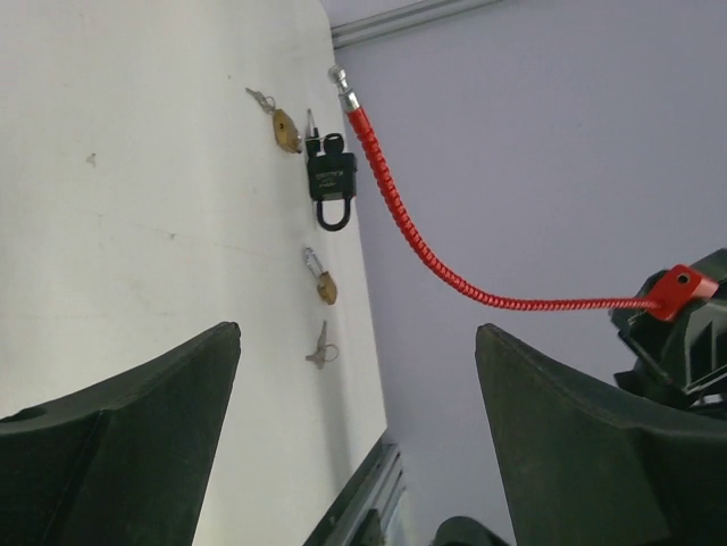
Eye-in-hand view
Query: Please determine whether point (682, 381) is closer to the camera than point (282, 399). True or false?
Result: true
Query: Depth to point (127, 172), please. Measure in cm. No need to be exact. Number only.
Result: 23
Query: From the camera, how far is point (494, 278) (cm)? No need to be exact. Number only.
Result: 74
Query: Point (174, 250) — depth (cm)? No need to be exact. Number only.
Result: 26
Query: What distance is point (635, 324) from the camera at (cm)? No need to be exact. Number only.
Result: 31
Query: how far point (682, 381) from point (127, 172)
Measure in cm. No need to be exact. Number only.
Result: 36
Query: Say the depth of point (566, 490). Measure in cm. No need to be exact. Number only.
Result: 9
